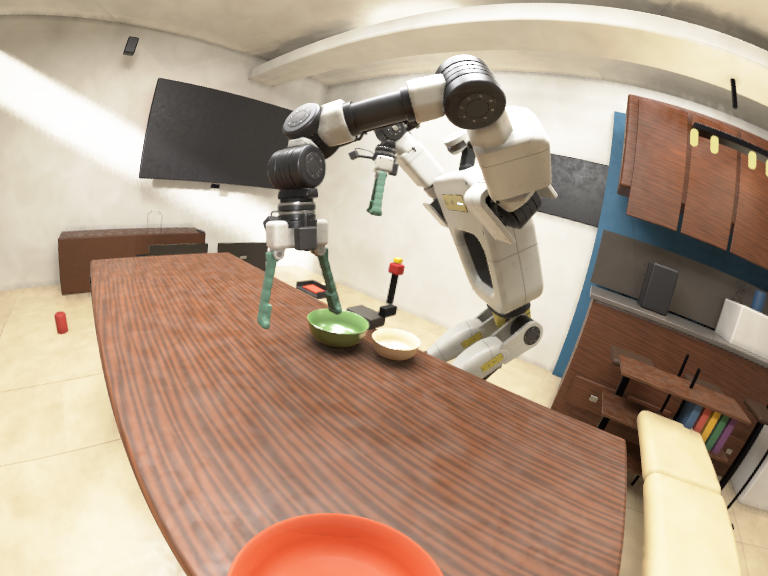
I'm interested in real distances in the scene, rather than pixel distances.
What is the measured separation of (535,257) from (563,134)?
222.5 cm

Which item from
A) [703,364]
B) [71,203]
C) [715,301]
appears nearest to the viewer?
[703,364]

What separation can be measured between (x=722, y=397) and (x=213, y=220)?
4843 mm

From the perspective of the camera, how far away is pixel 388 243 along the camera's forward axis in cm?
363.7

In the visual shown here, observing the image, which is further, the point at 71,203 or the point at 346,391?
the point at 71,203

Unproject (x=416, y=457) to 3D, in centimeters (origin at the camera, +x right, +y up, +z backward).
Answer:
(4.9, -25.6, -43.4)

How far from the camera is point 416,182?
4.211 feet

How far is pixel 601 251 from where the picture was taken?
206.9 cm

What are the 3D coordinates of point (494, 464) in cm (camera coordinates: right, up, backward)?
(17.6, -28.1, -43.4)

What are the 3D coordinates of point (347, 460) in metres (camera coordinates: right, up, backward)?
(-0.052, -0.244, -0.405)

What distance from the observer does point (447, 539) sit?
0.292 metres

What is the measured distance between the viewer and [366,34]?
195.7cm

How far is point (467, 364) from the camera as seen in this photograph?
3.458ft

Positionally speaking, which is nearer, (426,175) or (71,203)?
(426,175)

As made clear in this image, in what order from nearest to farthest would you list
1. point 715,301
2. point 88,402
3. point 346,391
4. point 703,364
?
point 346,391 → point 88,402 → point 703,364 → point 715,301

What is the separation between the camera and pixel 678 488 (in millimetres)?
594

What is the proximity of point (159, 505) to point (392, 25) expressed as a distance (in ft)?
8.921

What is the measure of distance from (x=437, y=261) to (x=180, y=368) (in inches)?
116.40

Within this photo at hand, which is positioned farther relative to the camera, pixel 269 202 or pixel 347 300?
pixel 269 202

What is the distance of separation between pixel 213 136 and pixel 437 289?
2957mm

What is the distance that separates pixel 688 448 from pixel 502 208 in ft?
4.442

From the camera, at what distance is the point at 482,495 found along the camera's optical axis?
0.368 meters

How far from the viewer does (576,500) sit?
1.151 ft
